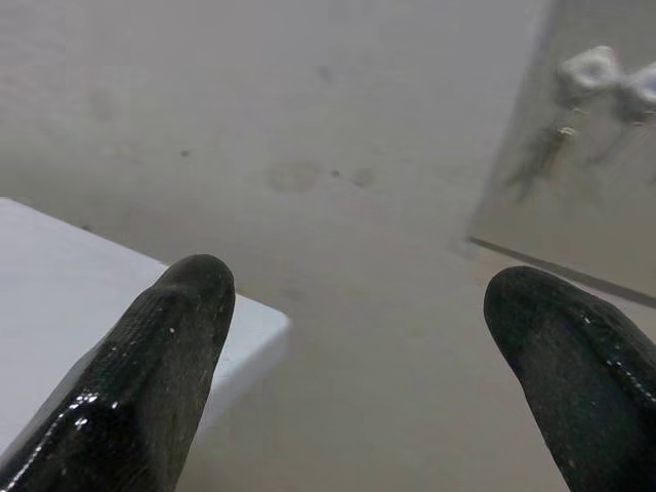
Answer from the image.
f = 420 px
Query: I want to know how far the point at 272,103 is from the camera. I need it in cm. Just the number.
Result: 52.3
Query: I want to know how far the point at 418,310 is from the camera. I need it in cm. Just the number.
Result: 51.7
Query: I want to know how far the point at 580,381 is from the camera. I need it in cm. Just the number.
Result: 6.9
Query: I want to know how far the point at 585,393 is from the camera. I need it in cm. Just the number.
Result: 6.8
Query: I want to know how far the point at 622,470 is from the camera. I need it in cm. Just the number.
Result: 6.1
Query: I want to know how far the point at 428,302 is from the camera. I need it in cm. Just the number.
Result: 51.1
